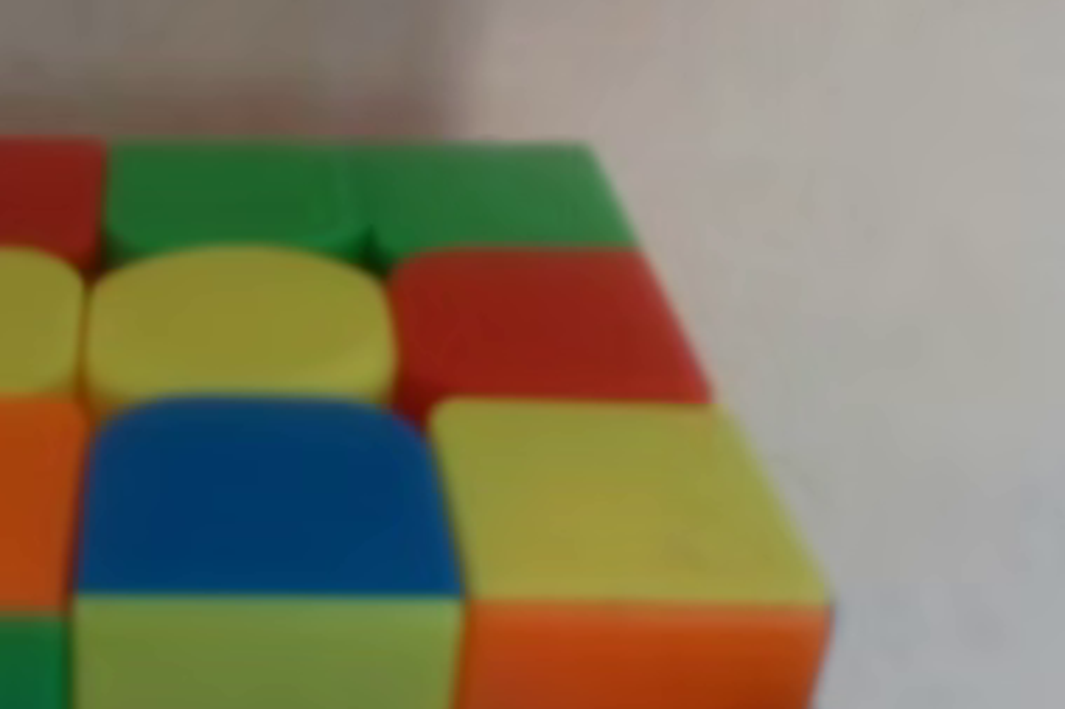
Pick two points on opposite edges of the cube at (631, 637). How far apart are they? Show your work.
True span ≈ 1.8 cm
Edges: (469, 637), (825, 637)
Span in pixels = 825 - 469 = 356 px
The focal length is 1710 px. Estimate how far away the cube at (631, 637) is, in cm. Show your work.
Distance from the camera = focal length × true span / span in pixels = 1710 × 1.8 / 356 = 8.6 cm
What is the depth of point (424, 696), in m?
0.09
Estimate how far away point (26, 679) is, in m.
0.08
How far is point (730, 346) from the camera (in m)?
0.16
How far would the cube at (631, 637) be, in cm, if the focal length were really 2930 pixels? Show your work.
Distance from the camera = focal length × true span / span in pixels = 2930 × 1.8 / 356 = 14.8 cm
